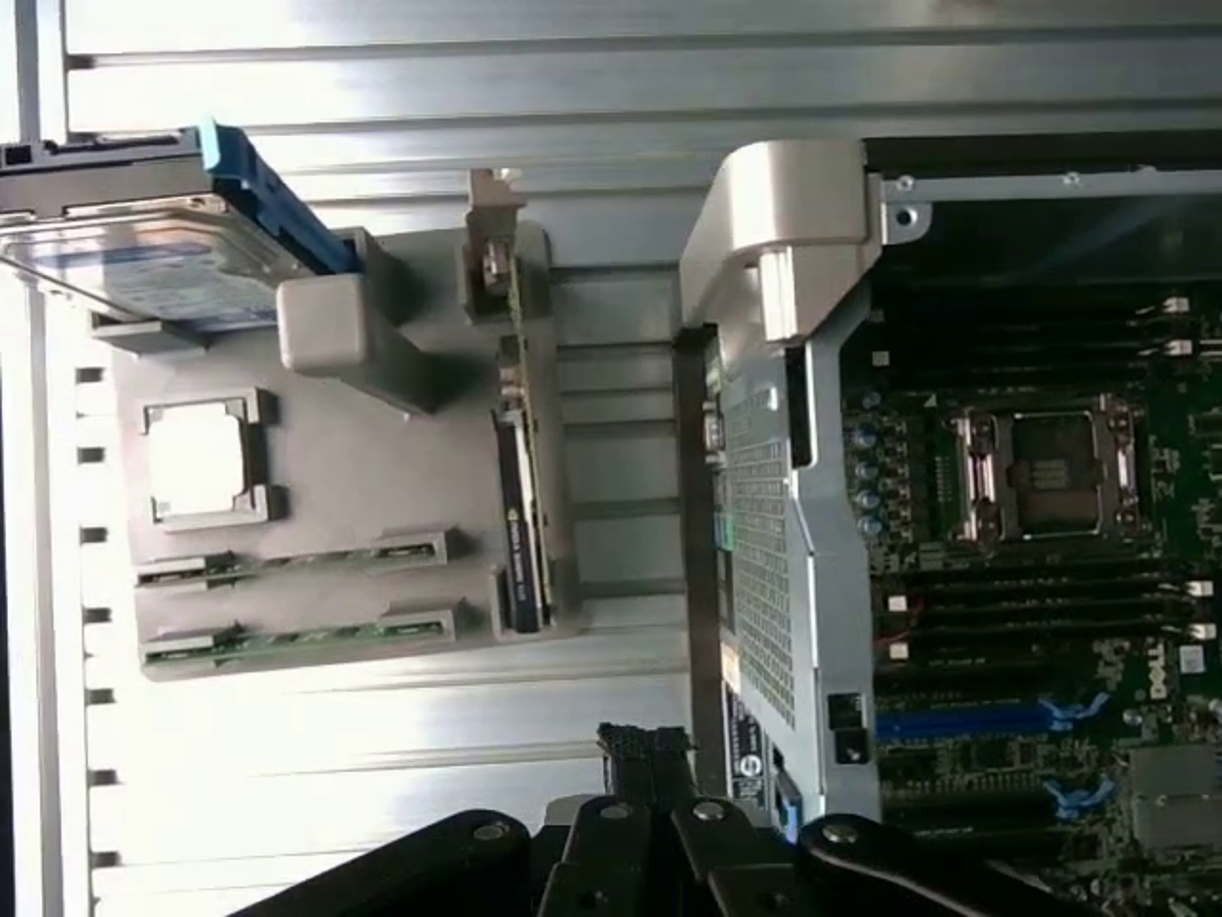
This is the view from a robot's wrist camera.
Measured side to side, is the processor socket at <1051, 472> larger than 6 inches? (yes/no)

No

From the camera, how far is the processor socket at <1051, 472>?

Roughly 14.5 inches.

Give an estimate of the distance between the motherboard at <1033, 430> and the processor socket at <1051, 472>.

Approximately 0.9 inches.

